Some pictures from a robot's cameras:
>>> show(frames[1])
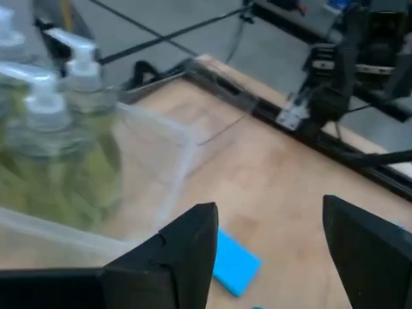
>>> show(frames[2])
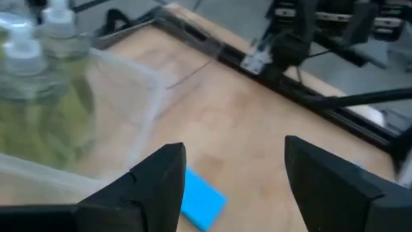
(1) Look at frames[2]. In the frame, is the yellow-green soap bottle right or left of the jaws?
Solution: left
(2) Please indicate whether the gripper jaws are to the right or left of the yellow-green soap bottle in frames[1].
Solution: right
